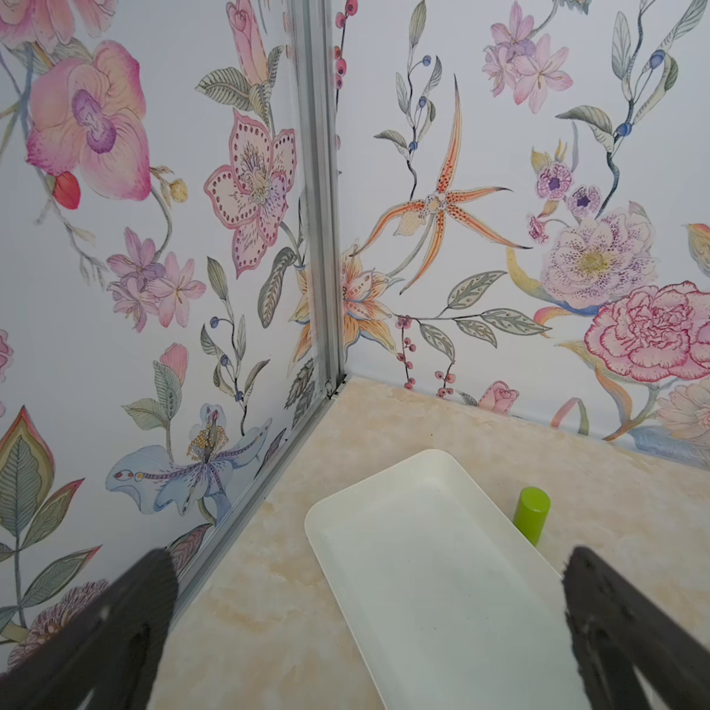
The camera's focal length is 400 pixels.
Looking at the image, is the white tray at 445,587 to the left or to the right of the gripper's fingertips?
=> right
Which sideways direction should the gripper take to line up with the small green cylinder?
=> right
would the gripper's fingertips end up beyond the white tray at 445,587 after going 8.6 centimeters forward?
=> No.
